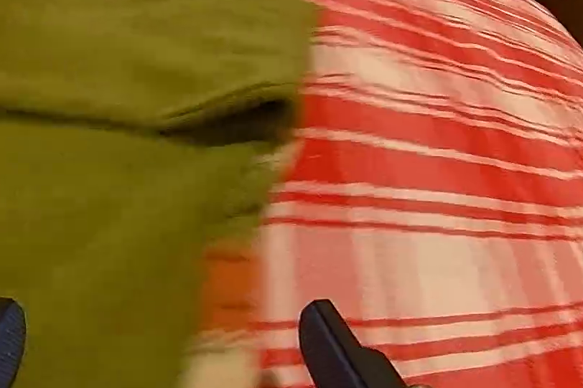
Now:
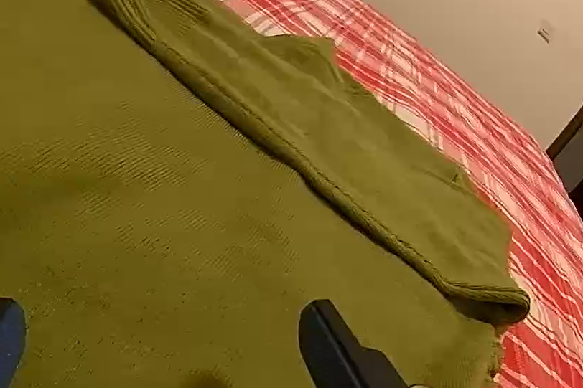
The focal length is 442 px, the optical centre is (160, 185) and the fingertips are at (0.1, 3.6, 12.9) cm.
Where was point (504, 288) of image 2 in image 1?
[245, 89]
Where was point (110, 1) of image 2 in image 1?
out of view
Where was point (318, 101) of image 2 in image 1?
out of view
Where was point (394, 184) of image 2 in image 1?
[93, 39]
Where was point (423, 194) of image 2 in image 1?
[146, 27]
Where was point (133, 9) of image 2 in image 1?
out of view
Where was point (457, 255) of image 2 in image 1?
[186, 77]
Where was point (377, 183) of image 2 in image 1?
[62, 51]
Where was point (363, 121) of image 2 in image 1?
out of view
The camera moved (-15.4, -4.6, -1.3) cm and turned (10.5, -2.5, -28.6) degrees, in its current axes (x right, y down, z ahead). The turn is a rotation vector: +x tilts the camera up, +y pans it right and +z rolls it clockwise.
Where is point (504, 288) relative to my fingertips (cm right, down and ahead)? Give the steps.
Same point in image 1: (245, 89)
Lens distortion: too large to triangulate
Depth ≈ 19.7 cm
Right of the camera ≈ 20.4 cm
Down from the camera ≈ 6.1 cm
From the fingertips = (right, down, depth) - fingertips = (20.4, 6.1, 19.7) - (0.1, 3.6, 12.9) = (20.3, 2.5, 6.8) cm
Between the fingers? no
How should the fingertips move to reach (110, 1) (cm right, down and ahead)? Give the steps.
Same point in image 1: out of view, so can't triangulate
Depth ≈ 27.7 cm
Right of the camera ≈ -3.3 cm
Down from the camera ≈ -12.4 cm
From the fingertips = (right, down, depth) - fingertips = (-3.3, -12.4, 27.7) - (0.1, 3.6, 12.9) = (-3.4, -16.0, 14.8) cm
Between the fingers? no
